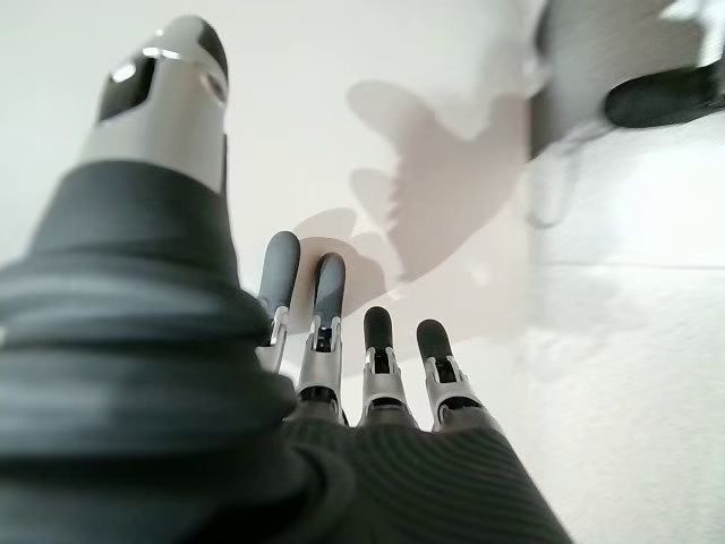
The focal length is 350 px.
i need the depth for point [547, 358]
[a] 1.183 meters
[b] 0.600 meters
b
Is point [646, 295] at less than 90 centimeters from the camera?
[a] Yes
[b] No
a
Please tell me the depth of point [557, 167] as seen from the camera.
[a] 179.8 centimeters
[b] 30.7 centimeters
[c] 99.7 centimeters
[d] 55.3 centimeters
d
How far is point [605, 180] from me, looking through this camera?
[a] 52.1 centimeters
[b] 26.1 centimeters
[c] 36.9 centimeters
a
